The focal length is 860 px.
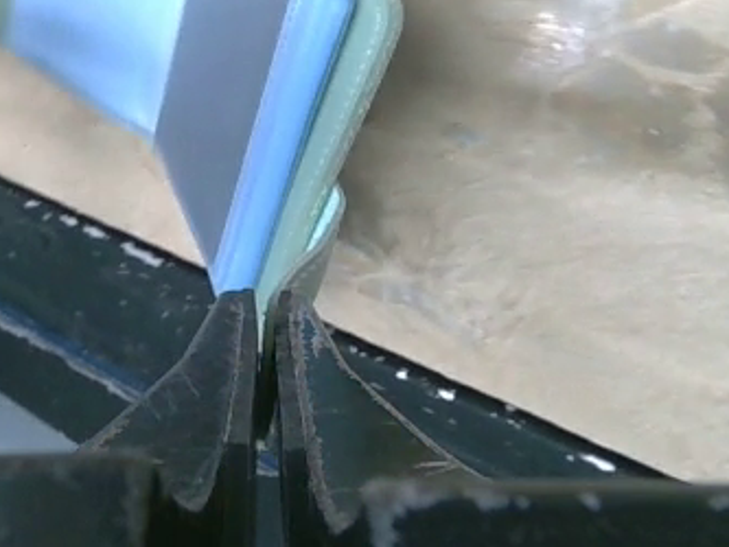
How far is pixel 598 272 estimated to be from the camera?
205mm

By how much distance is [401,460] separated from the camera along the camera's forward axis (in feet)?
0.268

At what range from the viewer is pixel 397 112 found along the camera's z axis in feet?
0.703

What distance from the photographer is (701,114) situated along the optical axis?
177mm

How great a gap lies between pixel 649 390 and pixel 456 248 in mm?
56

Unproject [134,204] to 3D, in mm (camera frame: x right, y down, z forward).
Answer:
(-78, -23, 284)

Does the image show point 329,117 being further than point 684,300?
No

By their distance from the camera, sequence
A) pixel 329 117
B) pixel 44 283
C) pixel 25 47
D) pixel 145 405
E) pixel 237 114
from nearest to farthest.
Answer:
pixel 145 405, pixel 329 117, pixel 237 114, pixel 25 47, pixel 44 283

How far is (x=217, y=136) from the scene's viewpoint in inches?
7.94

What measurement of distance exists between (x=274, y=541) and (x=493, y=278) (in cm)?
14.4

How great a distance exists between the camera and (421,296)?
0.775 feet

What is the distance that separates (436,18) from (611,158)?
0.165 feet

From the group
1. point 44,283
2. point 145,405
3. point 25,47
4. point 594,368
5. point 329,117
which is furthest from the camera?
point 44,283

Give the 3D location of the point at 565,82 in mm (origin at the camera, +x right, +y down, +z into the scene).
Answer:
(43, -42, 188)

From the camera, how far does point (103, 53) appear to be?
0.791ft

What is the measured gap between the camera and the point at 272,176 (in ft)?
0.595

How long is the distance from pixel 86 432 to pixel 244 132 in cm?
21.0

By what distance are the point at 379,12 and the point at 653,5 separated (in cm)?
5.7

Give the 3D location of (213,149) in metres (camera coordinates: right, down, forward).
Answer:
(-0.036, -0.030, 0.203)

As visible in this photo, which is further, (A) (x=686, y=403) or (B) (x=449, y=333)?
(B) (x=449, y=333)

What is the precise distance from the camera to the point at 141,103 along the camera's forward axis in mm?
242

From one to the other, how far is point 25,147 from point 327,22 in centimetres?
18.7

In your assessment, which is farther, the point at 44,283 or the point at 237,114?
the point at 44,283
